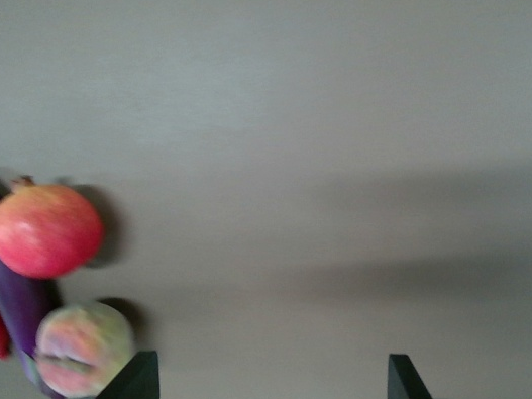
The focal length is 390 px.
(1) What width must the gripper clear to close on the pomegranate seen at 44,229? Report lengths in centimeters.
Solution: approx. 7.8 cm
